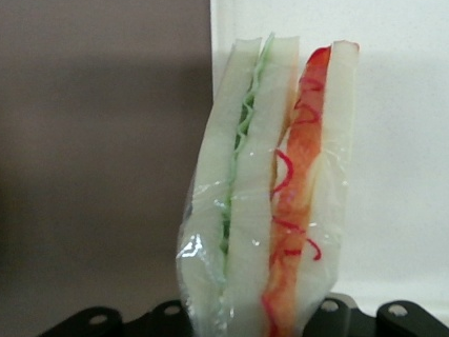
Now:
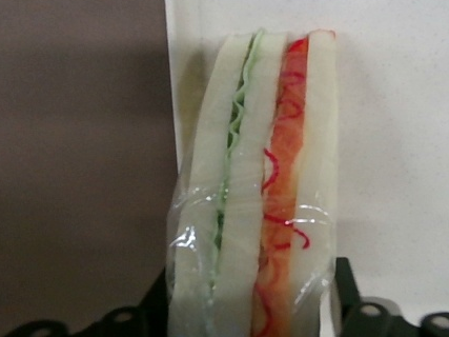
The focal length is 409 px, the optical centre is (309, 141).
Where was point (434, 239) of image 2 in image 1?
[410, 182]
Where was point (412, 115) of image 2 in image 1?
[392, 83]
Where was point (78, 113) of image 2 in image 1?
[138, 80]
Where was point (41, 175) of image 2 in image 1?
[106, 129]
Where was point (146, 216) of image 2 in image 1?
[187, 162]
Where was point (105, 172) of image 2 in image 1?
[156, 127]
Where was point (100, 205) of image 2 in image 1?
[151, 154]
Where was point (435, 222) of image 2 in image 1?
[411, 168]
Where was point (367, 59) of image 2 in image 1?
[358, 40]
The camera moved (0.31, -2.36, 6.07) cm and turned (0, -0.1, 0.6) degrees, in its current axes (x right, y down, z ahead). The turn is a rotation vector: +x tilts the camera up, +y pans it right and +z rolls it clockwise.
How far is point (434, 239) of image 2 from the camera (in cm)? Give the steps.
Same point in image 1: (410, 182)
Lens distortion: small
With the camera's turn undone = (410, 182) rotated by (0, 0.1, -0.6) degrees = (411, 181)
Parallax in y = 181 - 239 = -58 px
Pixels from centre = 181 - 141 = 40 px
Depth = (focal length × move down - pixels from centre × move ahead) / parallax = (409 × (-2.36) - 40 × 6.07) / (-58) = (-965.24 - 242.8) / (-58) = -1208.04 / (-58) = 20.8 cm
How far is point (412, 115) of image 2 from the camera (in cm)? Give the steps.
Same point in image 1: (392, 83)
Lens distortion: small
With the camera's turn undone = (392, 83) rotated by (0, 0.1, -0.6) degrees = (392, 82)
Parallax in y = 82 - 115 = -33 px
Pixels from centre = 82 - 141 = -59 px
Depth = (focal length × move down - pixels from centre × move ahead) / parallax = (409 × (-2.36) - (-59) × 6.07) / (-33) = (-965.24 - (-358.13)) / (-33) = -607.11 / (-33) = 18.4 cm
